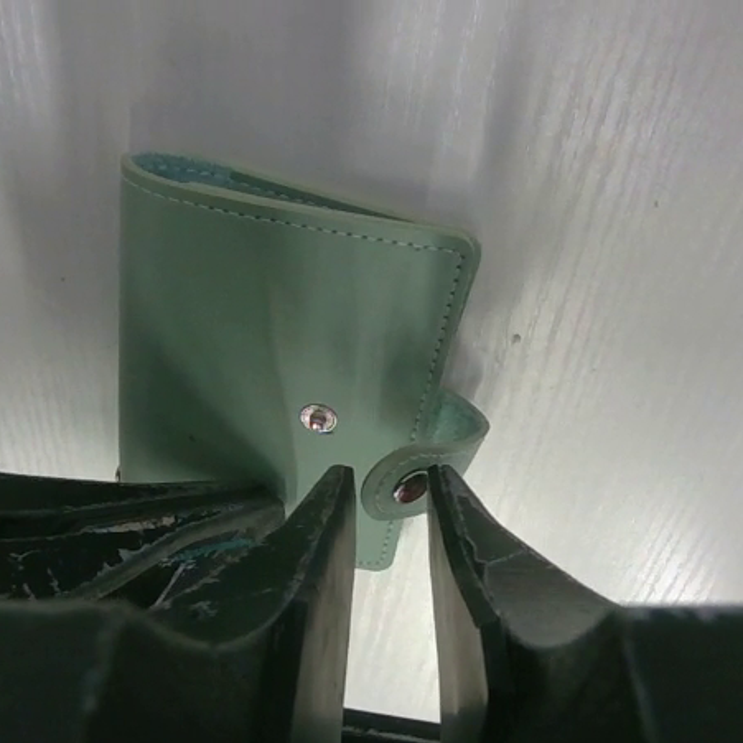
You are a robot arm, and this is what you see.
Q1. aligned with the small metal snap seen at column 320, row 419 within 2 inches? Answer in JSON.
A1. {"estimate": true}

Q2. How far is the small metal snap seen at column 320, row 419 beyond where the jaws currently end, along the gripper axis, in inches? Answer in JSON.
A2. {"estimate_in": 0.8}

